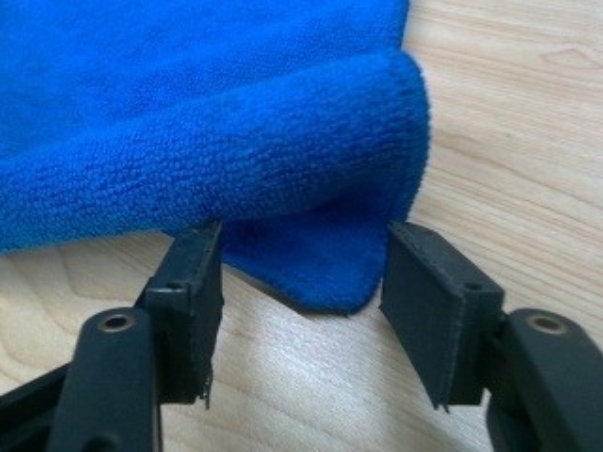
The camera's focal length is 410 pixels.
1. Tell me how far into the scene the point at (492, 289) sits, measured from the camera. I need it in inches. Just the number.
2.7
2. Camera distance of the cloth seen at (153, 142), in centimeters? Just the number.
9.3
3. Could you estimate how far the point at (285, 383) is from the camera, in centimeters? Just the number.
10.8
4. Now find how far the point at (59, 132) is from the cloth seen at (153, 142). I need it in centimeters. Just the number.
7.8
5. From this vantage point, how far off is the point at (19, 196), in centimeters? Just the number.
9.7
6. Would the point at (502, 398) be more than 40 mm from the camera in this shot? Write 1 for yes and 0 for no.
1
